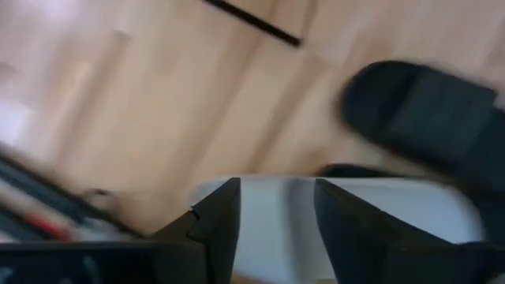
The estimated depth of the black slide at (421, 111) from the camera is twenty-three centimetres.
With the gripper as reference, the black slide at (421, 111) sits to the right.
